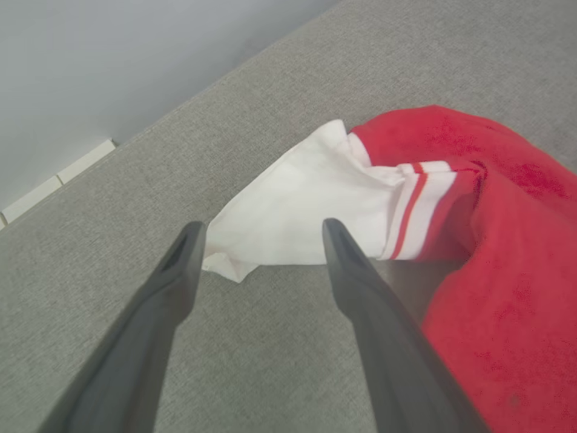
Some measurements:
nearer item, the surface at 108,28 vs the surface at 463,333 ... surface at 463,333
the surface at 80,357 depth estimate (millimeters) ... 161
depth to the surface at 63,355 (millimeters) ... 161
more distant of the surface at 476,171 / the surface at 140,340 ... surface at 476,171
direct distance the surface at 80,357–the surface at 355,395 (millimeters) ... 153
the surface at 355,395 observed depth (millimeters) ... 159
